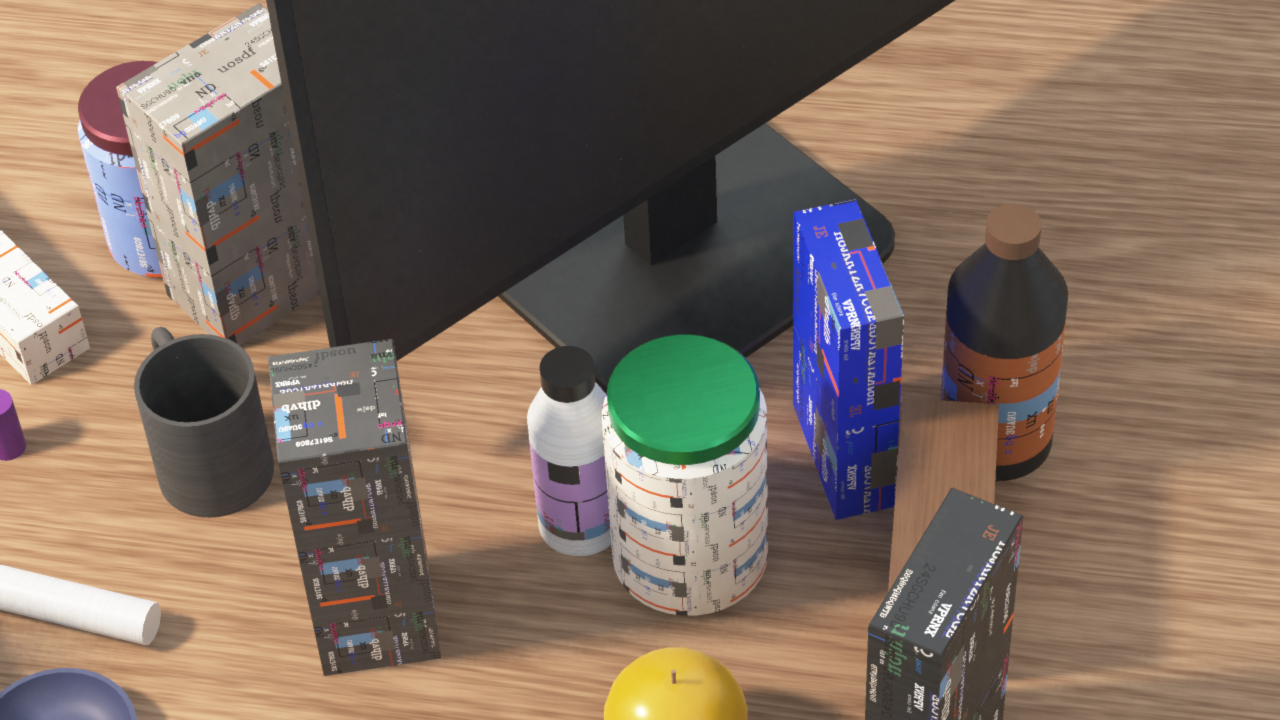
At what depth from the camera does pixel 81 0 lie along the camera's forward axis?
2010 millimetres

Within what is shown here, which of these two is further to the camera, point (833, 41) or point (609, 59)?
point (833, 41)

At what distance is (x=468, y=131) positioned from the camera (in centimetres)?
159.6

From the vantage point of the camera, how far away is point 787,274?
180.7 centimetres

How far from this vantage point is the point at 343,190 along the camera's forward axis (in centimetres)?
155.3

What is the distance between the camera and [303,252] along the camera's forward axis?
1.79 meters

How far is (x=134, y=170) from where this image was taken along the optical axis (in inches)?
69.22

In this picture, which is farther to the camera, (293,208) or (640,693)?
(293,208)

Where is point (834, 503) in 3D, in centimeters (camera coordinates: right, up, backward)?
(11.2, -8.3, -168.6)

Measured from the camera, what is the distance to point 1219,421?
1731 mm

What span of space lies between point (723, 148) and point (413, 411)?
247 millimetres

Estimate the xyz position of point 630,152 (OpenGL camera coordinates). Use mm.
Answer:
(-6, 122, -1711)

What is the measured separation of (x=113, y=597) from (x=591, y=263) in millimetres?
372

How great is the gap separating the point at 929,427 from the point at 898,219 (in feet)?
0.81

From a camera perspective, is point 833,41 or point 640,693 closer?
point 640,693

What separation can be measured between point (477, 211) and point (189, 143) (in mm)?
170

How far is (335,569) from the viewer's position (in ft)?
5.13
